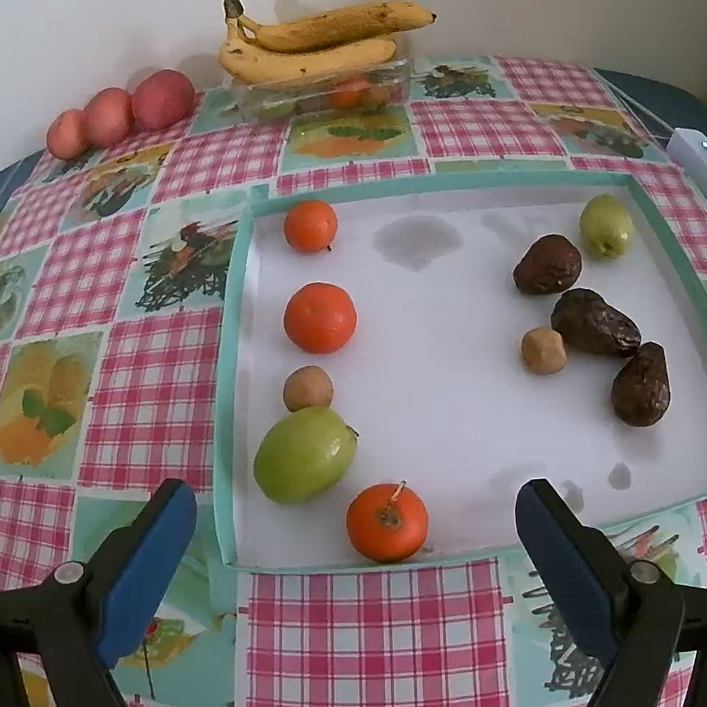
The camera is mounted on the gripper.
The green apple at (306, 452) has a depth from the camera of 18.5 centimeters.
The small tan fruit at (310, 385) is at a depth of 21.6 centimeters.
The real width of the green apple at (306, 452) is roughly 4.9 centimeters.
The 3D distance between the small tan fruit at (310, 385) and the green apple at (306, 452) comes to 4.2 centimeters.
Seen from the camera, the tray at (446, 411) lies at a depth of 22.1 centimeters.
